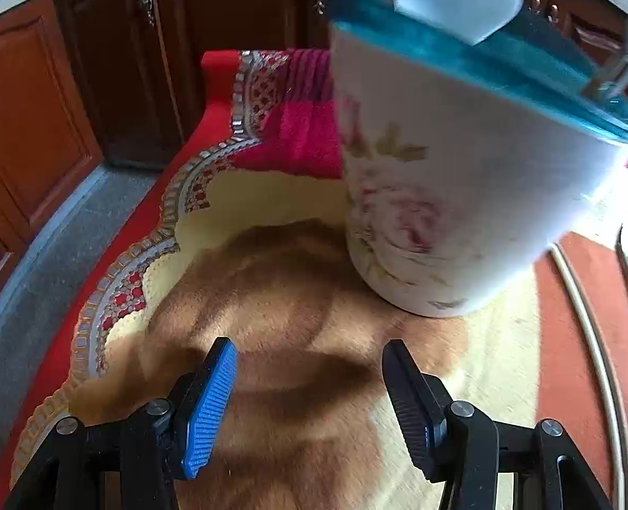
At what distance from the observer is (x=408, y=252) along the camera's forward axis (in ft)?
0.369

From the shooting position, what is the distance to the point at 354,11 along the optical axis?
6.3cm

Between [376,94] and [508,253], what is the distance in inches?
2.58

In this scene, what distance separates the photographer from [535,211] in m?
0.073

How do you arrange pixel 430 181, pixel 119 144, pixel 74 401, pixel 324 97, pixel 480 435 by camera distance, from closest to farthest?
pixel 480 435 → pixel 430 181 → pixel 74 401 → pixel 324 97 → pixel 119 144

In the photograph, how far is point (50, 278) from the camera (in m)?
0.743

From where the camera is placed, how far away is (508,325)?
14.1 centimetres

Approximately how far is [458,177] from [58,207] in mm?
1163

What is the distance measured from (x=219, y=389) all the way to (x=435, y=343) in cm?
9.6

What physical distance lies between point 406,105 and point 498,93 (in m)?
0.024

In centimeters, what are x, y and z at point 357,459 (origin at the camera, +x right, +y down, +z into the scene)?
(1.7, 7.7, 10.4)

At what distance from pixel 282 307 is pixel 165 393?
0.066m

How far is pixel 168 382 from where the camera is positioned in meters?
0.121

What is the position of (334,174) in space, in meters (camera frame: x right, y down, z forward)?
(0.013, -0.053, 0.207)

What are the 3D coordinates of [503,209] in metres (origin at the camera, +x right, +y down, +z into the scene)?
(0.052, -0.013, 0.077)

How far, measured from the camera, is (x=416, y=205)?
93 mm

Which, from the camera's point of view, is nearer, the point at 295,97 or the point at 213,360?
the point at 213,360

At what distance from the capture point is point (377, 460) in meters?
0.103

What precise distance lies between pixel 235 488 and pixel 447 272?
0.371 feet

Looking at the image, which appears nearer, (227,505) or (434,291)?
(227,505)

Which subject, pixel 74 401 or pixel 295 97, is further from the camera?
pixel 295 97

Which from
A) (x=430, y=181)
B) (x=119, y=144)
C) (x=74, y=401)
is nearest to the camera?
(x=430, y=181)

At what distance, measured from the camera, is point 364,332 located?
0.456 feet
